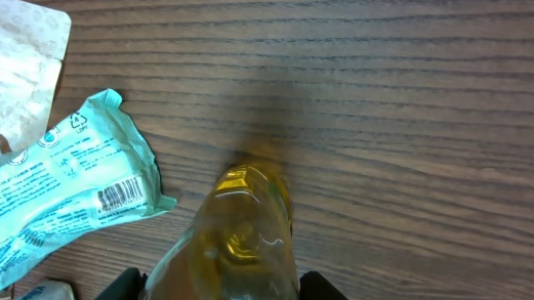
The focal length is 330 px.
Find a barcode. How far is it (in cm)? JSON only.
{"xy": [122, 194], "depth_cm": 18.6}
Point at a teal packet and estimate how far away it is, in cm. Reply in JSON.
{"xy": [74, 186], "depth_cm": 18.4}
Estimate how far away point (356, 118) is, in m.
0.18
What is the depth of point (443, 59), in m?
0.17
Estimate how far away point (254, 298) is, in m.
0.08
